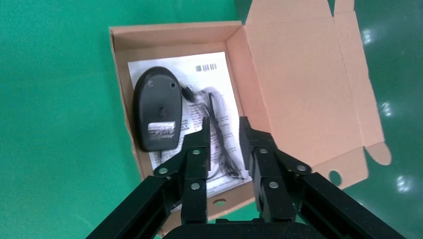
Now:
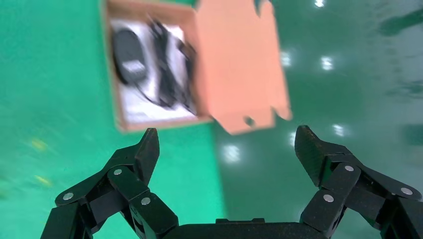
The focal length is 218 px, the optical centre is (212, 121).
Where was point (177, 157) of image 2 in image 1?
hidden
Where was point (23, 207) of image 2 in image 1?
out of view
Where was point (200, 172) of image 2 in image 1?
out of view
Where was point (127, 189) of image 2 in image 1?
on the gripper
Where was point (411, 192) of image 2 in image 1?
on the gripper
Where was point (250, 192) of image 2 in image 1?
out of view
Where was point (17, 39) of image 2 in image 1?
out of view
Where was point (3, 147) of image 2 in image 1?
out of view
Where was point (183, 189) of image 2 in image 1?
out of view
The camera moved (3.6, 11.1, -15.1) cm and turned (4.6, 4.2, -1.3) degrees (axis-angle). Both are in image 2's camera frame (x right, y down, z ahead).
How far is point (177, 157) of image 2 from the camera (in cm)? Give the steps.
In image 1: hidden, so can't triangulate
Estimated depth ≈ 45.4 cm
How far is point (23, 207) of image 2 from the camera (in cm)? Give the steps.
In image 1: out of view, so can't triangulate
Estimated depth ≈ 32.4 cm
